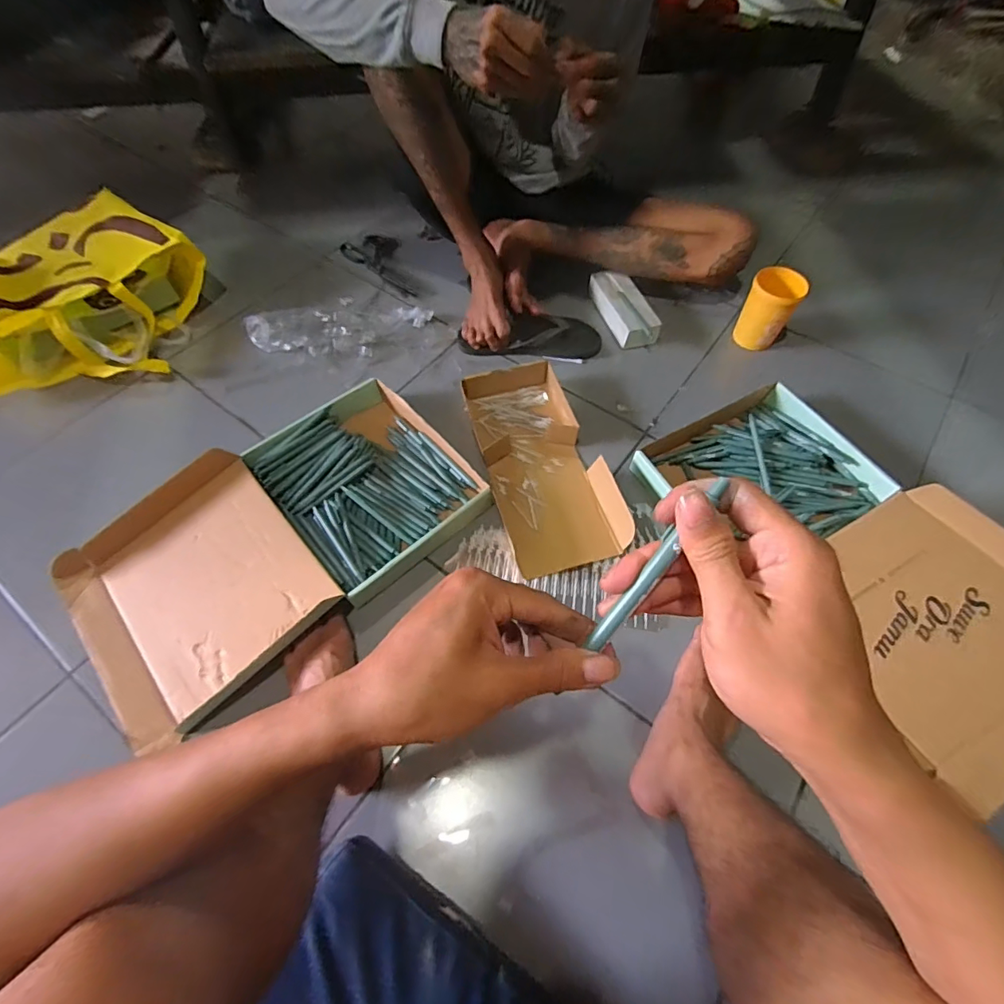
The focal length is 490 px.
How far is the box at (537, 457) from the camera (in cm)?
80.2
